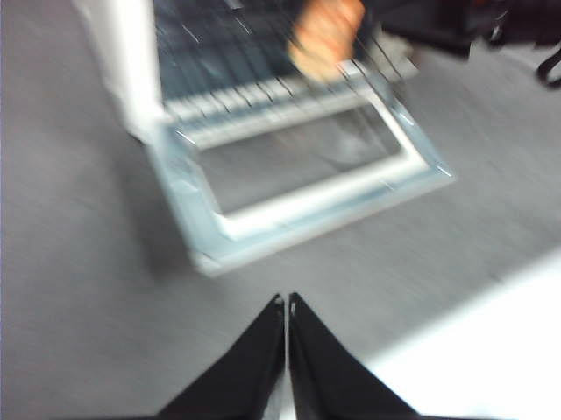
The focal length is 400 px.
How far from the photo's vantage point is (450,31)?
0.891ft

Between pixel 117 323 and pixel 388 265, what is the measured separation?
26.5cm

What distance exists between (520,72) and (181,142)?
545 mm

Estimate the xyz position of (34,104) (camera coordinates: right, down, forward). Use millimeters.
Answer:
(-260, -109, 411)

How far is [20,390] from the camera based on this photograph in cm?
29.8

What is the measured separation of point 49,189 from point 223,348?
0.22m

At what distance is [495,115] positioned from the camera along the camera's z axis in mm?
565

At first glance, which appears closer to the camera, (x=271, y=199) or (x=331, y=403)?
(x=331, y=403)

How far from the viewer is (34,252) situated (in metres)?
0.35

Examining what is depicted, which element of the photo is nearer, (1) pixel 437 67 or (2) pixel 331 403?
(2) pixel 331 403

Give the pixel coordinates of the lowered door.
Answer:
[307, 192]

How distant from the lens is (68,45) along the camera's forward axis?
454mm

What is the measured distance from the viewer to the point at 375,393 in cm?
7.0

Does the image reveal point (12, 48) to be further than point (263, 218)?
Yes

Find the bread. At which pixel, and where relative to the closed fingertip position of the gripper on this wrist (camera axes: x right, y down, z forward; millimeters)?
(326, 26), offset (34, -194, 233)

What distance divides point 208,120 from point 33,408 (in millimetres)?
287

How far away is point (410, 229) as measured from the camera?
0.45 meters

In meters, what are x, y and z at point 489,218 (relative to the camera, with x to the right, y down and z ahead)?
(0.242, 0.009, 0.478)

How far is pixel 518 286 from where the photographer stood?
442mm
